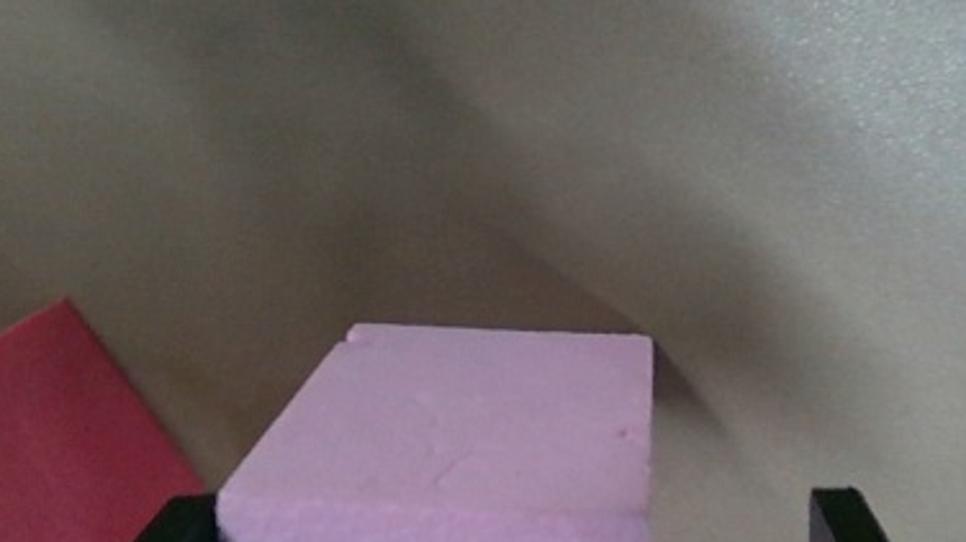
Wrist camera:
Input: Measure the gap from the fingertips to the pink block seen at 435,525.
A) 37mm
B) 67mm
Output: A
